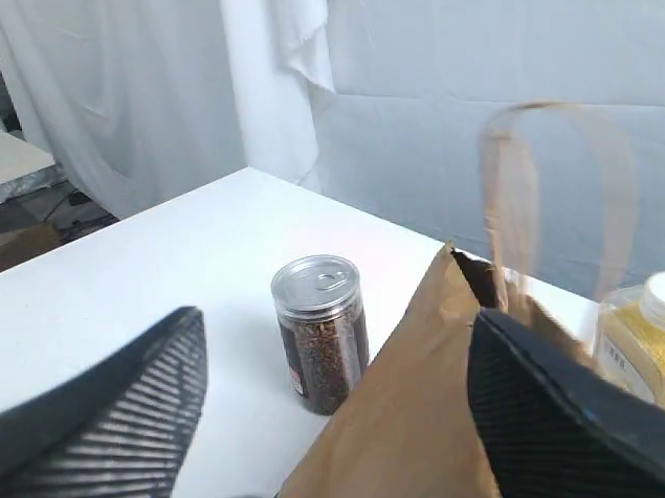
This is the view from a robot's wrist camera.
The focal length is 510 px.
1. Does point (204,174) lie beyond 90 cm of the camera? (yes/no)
Yes
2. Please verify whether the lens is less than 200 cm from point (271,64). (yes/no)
Yes
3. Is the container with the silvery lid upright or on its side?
Upright
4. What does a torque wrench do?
It tightens a bolt or nut to a set torque.
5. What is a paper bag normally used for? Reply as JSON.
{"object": "paper bag", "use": "carrying items such as shopping"}
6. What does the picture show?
A brown paper bag with a handle stands on a white table near a clear container of dark contents and a yellowish container with a white lid, with gripper fingers in the foreground.
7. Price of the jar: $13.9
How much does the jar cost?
The jar costs $13.9.
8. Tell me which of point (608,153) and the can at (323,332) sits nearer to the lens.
can at (323,332)
